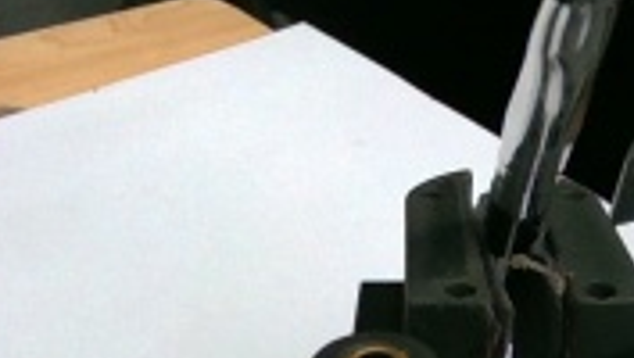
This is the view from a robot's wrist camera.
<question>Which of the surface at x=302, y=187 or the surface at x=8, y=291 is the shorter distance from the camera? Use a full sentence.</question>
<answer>Comparing the surface at x=302, y=187 with the surface at x=8, y=291, the nearer to the camera is the surface at x=8, y=291.</answer>
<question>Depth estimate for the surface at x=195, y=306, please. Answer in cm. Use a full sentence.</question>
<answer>Seen from the camera, the surface at x=195, y=306 lies at a depth of 36.4 centimeters.</answer>
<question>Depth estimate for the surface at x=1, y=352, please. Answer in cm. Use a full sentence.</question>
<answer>The range from the camera to the surface at x=1, y=352 is 32.2 centimeters.</answer>
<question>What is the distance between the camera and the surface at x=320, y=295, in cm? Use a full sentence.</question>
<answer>Along the camera's viewing axis, the surface at x=320, y=295 is 38.7 centimeters out.</answer>
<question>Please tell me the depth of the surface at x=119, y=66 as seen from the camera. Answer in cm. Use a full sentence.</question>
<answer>Relative to the camera, the surface at x=119, y=66 sits at a depth of 55.0 centimeters.</answer>
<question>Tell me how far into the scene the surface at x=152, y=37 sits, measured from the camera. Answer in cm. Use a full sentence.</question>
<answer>From the lens, the surface at x=152, y=37 is about 58.9 centimeters away.</answer>
